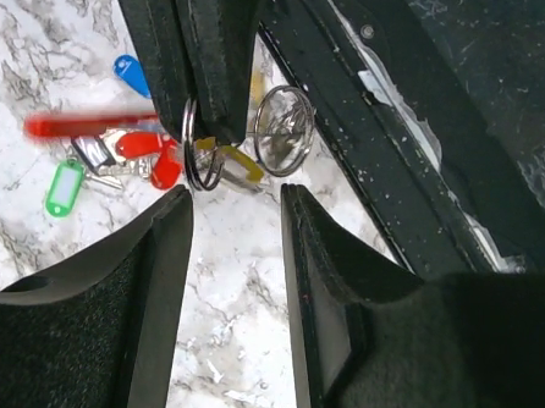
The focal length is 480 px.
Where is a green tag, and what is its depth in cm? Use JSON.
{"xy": [60, 191], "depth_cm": 40.0}
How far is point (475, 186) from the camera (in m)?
0.409
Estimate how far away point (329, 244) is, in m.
0.094
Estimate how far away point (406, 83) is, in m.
0.420
